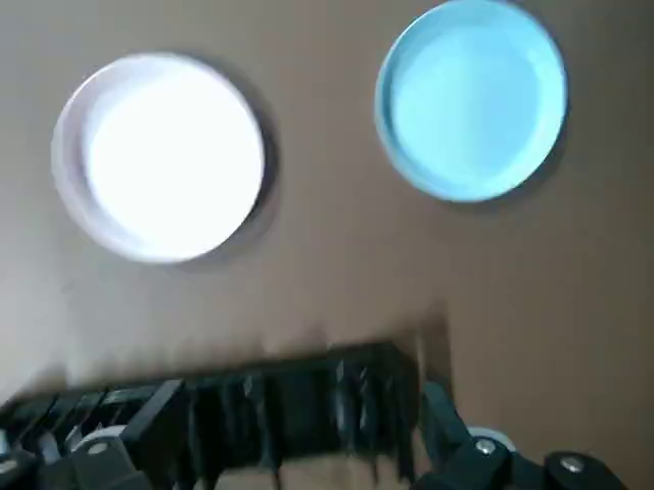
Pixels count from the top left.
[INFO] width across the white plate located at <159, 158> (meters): 0.190
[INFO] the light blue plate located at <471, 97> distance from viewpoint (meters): 0.387
